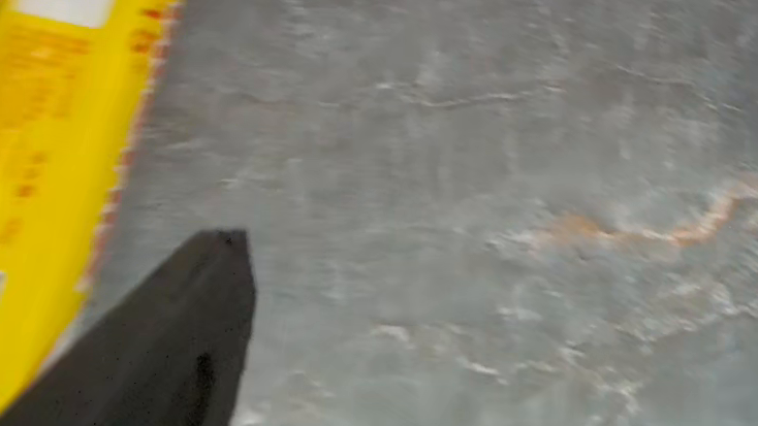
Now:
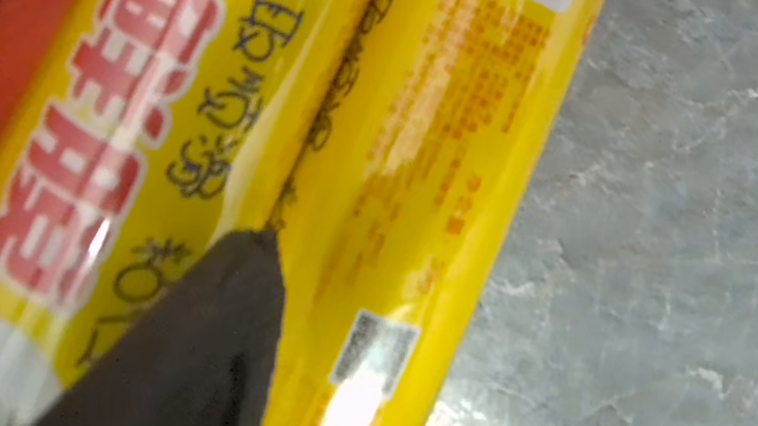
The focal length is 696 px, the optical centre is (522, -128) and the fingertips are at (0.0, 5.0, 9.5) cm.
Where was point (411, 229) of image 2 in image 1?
out of view
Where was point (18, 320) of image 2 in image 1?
out of view
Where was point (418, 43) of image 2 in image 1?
out of view
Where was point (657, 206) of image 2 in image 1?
[310, 193]
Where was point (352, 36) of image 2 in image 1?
out of view
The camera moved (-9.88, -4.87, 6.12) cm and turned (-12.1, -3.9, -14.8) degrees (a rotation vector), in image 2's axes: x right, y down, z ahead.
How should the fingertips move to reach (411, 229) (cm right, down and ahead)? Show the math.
Match in image 1: out of view, so can't triangulate
Estimated depth ≈ 10.3 cm
Right of the camera ≈ -1.6 cm
Down from the camera ≈ 5.0 cm
Offset = (right, down, depth) − fingertips = (-1.6, 5.0, 10.3) − (0.0, 5.0, 9.5) = (-1.6, 0.0, 0.8) cm
Between the fingers? maybe
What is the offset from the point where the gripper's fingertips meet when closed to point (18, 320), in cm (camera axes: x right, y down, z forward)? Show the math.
Match in image 1: out of view, so can't triangulate
Estimated depth ≈ 8.8 cm
Right of the camera ≈ -6.4 cm
Down from the camera ≈ 5.3 cm
Offset = (right, down, depth) − fingertips = (-6.4, 5.3, 8.8) − (0.0, 5.0, 9.5) = (-6.4, 0.3, -0.7) cm
Between the fingers? no
